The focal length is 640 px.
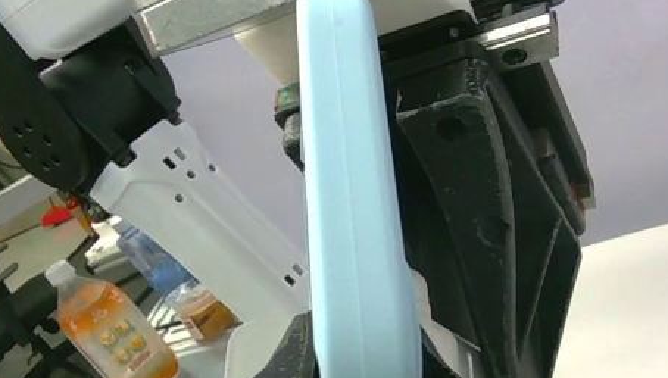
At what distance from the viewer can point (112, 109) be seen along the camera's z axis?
1.254 ft

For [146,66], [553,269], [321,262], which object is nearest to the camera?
[321,262]

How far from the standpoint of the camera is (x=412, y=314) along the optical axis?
8.5cm

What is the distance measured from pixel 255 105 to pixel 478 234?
0.57m

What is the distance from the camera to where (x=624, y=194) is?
0.67 meters

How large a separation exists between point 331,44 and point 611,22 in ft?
1.85

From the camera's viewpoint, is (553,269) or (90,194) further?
(90,194)

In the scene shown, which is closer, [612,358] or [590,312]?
[612,358]

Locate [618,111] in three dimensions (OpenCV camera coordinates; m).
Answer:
(0.282, -0.077, 0.625)

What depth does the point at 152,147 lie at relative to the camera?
38.6 centimetres

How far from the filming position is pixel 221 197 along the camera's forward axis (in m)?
0.40

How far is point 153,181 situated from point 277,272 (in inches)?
3.63

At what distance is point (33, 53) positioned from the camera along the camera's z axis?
349 millimetres

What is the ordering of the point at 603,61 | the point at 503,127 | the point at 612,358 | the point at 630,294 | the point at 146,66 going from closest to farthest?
the point at 503,127 < the point at 146,66 < the point at 612,358 < the point at 630,294 < the point at 603,61

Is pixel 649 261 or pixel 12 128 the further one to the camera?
pixel 649 261

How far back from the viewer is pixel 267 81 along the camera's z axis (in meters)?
0.69

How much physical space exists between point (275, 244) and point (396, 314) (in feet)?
1.10

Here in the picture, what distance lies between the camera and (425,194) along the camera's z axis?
0.17 meters

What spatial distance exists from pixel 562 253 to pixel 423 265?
0.06m

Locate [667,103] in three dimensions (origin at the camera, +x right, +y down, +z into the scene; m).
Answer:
(0.324, -0.083, 0.610)

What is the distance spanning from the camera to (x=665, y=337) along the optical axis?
0.49 m

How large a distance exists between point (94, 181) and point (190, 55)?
34.4cm

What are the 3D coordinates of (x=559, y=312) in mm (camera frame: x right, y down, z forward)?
(75, 41, 204)
